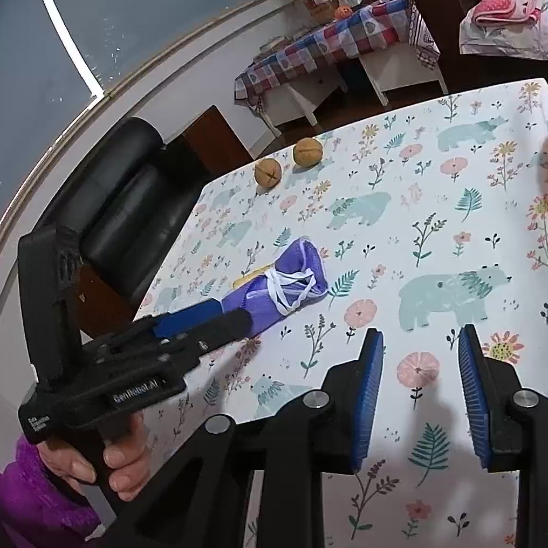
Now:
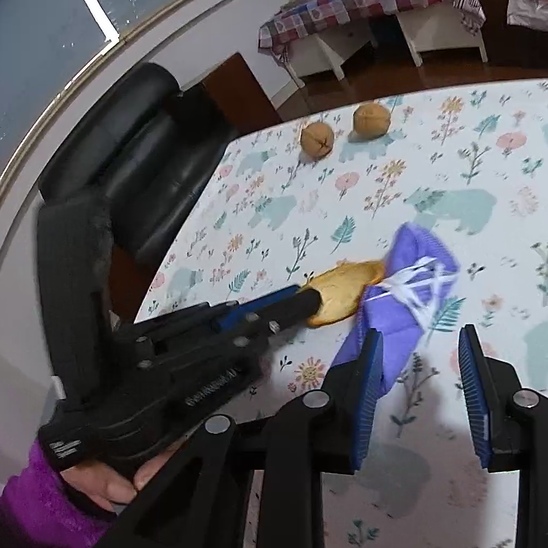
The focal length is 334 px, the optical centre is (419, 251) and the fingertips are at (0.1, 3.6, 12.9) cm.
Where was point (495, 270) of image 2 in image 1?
[382, 247]
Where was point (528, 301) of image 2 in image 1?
[405, 265]
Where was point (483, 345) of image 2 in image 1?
[367, 302]
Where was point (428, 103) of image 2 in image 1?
[352, 133]
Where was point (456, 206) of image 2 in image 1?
[360, 207]
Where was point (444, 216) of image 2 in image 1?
[351, 216]
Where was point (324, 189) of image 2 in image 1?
[272, 210]
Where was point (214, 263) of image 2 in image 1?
[191, 278]
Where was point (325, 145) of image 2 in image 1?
[273, 177]
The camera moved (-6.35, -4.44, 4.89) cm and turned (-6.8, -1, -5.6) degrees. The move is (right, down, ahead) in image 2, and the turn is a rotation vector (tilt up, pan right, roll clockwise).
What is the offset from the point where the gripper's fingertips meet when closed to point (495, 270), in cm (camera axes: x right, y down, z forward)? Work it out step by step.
Match in image 1: (382, 247)
Lens distortion: small
Without the rotation = (382, 247) rotated by (6.8, 1, 5.6) degrees = (390, 204)
Shift in x = 390 − 495 = -105 px
Pixels from centre = 390 − 419 = -29 px
Depth = (focal length × move right − pixels from centre × move ahead) / shift = (334 × (-6.35) − (-29) × 4.89) / (-105) = (-2120.9 − (-141.81)) / (-105) = -1979.09 / (-105) = 18.8 cm
Right of the camera = (x − centre x) × depth / focal length = (495 − 419) × 18.8 / 334 = 4.3 cm
Down from the camera = (y − centre y) × depth / focal length = (270 − 251) × 18.8 / 334 = 1.1 cm
Offset = (right, down, depth) − fingertips = (4.3, 1.1, 18.8) − (0.1, 3.6, 12.9) = (4.2, -2.5, 5.9) cm
Between the fingers? no
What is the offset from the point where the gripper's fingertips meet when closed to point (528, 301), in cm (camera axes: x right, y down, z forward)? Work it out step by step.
Match in image 1: (405, 265)
Lens distortion: small
Without the rotation = (405, 265) rotated by (6.8, 1, 5.6) degrees = (411, 224)
Shift in x = 411 − 528 = -117 px
Pixels from centre = 411 − 419 = -8 px
Depth = (focal length × move right − pixels from centre × move ahead) / shift = (334 × (-6.35) − (-8) × 4.89) / (-117) = (-2120.9 − (-39.12)) / (-117) = -2081.78 / (-117) = 17.8 cm
Right of the camera ≈ 6.1 cm
Down from the camera ≈ 2.8 cm
Offset = (right, down, depth) − fingertips = (6.1, 2.8, 17.8) − (0.1, 3.6, 12.9) = (6.0, -0.8, 4.9) cm
Between the fingers? no
